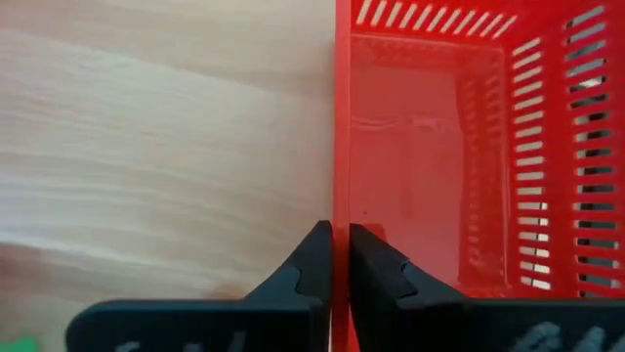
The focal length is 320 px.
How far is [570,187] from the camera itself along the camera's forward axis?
207mm

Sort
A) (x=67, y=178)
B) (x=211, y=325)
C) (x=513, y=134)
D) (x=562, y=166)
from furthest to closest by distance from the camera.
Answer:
(x=67, y=178) > (x=513, y=134) > (x=562, y=166) > (x=211, y=325)

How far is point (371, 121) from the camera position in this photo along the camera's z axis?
0.803 feet

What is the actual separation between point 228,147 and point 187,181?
0.048m

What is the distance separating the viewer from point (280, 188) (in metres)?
0.298

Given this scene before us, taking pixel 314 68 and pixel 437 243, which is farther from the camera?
pixel 314 68

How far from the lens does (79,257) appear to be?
26.9 cm

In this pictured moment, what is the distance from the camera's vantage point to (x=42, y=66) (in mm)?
281

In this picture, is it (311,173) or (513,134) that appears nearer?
(513,134)

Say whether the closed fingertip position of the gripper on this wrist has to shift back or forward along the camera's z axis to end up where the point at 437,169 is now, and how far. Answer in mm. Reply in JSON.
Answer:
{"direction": "forward", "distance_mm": 138}

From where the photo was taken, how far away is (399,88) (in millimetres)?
248

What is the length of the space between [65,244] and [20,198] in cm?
5.6

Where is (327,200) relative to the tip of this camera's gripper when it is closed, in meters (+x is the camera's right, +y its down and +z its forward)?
(0.007, 0.003, 0.194)

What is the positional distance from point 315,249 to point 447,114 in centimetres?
21.3

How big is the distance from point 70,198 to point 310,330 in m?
0.312

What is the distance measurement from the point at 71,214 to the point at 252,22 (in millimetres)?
241

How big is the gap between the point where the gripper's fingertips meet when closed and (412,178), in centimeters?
15.3

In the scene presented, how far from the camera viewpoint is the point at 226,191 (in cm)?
29.1

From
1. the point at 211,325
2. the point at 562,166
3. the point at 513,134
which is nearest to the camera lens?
the point at 211,325

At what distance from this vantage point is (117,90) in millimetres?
287

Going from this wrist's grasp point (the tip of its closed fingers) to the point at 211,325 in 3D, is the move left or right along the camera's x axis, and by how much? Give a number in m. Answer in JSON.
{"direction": "left", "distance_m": 0.021}

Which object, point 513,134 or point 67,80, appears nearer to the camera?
point 513,134

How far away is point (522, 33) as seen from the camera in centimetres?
23.6

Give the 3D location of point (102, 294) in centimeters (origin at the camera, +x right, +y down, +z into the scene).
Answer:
(-17.7, 9.9, 26.8)

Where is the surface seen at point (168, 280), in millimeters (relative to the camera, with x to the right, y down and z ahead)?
(-124, 89, 276)

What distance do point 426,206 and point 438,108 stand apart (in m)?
0.079

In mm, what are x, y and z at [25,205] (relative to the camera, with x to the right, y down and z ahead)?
(-242, 23, 267)
